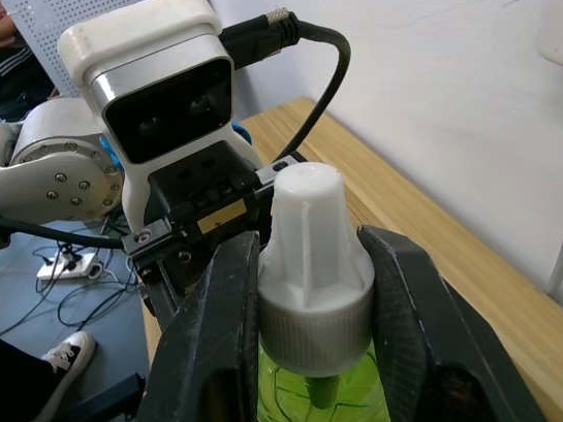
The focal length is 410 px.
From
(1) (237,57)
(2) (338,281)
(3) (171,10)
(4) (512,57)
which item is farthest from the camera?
(4) (512,57)

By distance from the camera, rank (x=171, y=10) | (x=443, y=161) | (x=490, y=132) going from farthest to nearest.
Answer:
1. (x=443, y=161)
2. (x=490, y=132)
3. (x=171, y=10)

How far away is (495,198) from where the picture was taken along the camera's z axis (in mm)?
315

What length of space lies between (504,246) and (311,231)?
1.018 feet

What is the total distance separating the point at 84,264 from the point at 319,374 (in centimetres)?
150.8

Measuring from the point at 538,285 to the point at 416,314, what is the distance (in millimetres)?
306

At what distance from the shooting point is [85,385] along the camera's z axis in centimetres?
110.0

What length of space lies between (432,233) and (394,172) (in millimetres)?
97

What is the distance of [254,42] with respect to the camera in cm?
14.0

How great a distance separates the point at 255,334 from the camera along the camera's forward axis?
76 millimetres

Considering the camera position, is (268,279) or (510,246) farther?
(510,246)

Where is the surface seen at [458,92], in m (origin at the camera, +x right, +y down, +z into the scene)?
(0.134, -0.090, 0.298)

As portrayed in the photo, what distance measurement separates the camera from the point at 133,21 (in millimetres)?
109

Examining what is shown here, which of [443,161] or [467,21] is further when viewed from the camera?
[443,161]

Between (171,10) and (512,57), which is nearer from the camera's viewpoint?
(171,10)

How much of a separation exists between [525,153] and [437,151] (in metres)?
0.101

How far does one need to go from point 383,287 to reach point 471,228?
31.9 centimetres

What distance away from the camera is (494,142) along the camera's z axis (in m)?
0.286

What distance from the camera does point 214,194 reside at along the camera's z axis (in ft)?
0.474

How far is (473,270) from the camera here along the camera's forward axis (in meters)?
0.316

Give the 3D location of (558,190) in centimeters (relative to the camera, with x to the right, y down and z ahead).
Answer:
(17.5, -1.3, 25.1)

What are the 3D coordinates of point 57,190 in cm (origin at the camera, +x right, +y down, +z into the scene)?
(-12.0, -1.1, 21.0)

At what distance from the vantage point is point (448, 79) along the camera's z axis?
301mm
